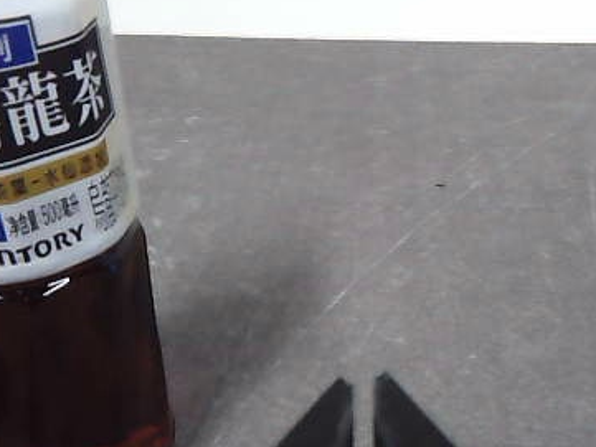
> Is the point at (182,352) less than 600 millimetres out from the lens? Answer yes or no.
Yes.
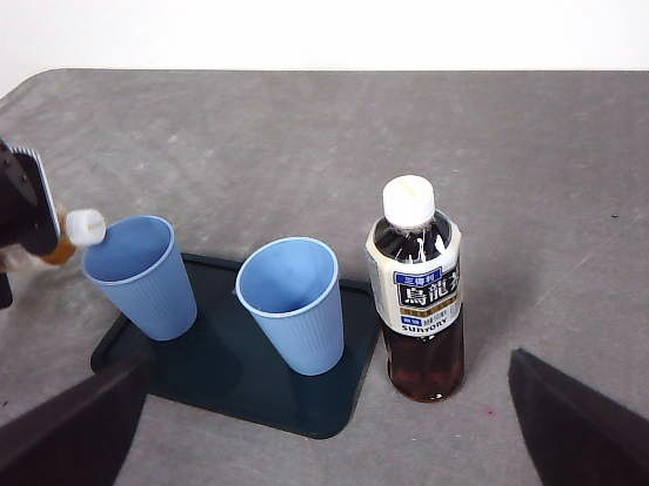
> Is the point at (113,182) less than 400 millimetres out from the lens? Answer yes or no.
No.
